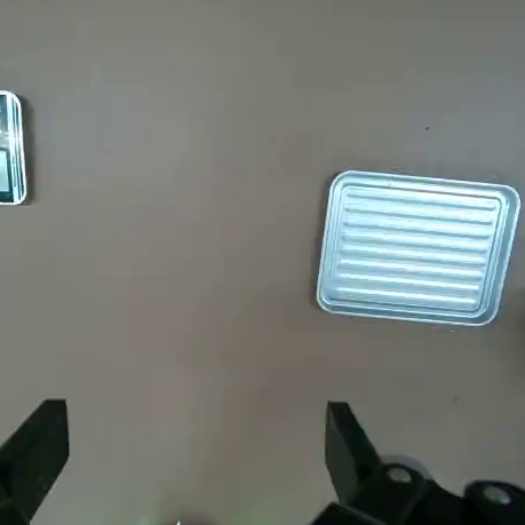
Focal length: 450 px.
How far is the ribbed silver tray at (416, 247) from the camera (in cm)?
62.3
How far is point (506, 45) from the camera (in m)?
0.563
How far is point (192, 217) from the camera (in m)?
0.620
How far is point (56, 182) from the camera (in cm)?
61.6
